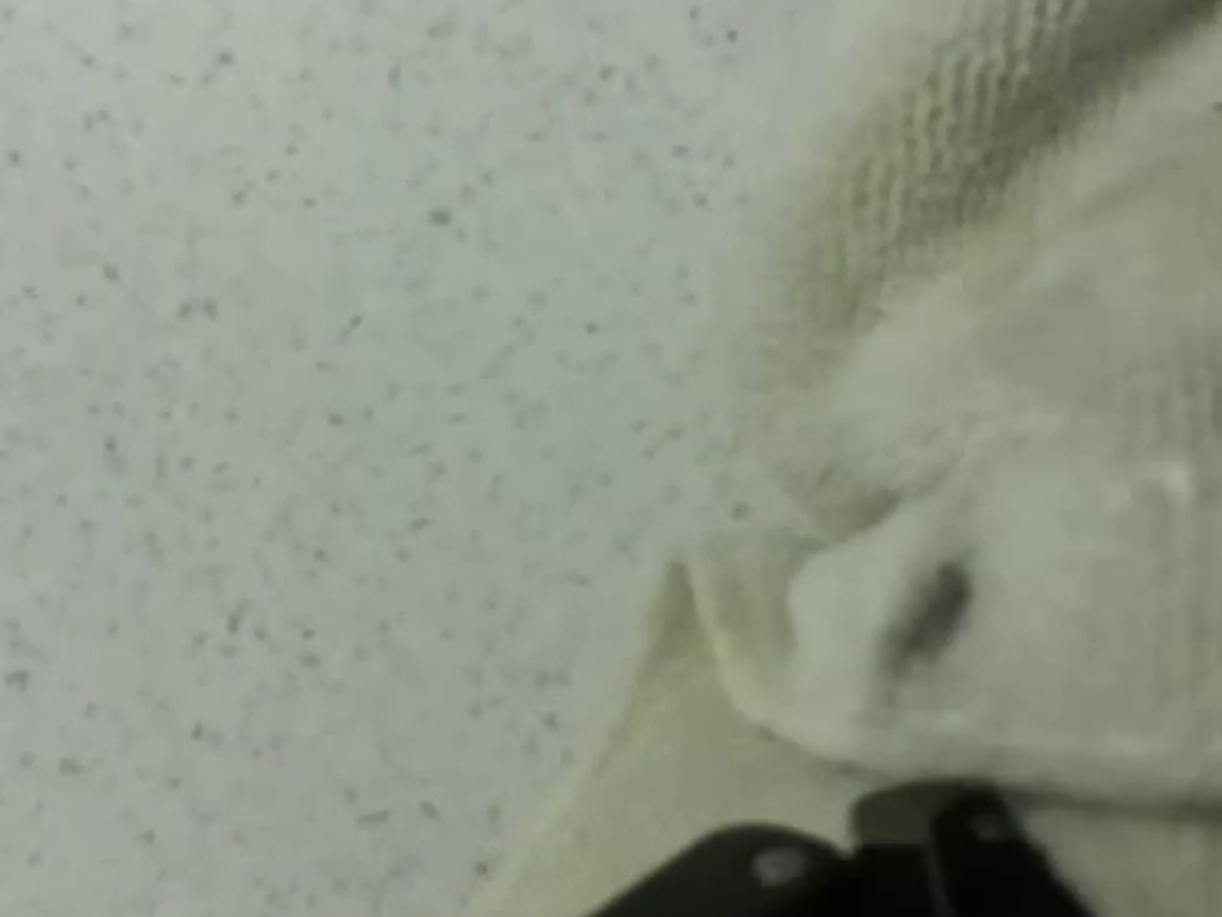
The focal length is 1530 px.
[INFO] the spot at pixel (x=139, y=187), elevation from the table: 0 millimeters
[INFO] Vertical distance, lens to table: 182 millimeters
